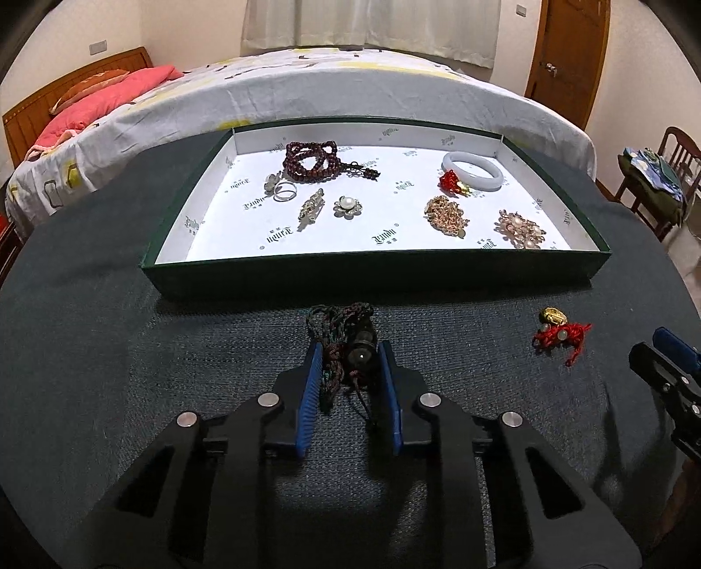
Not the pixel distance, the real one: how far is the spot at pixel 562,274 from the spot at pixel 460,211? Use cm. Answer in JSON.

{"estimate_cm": 9.4}

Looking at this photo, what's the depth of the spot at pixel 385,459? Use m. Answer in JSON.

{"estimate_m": 0.098}

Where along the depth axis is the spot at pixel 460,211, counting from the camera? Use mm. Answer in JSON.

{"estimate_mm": 195}

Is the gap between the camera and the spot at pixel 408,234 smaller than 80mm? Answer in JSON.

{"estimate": false}

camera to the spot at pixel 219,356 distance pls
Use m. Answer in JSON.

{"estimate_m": 0.123}

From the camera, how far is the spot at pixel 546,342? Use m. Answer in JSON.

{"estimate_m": 0.125}

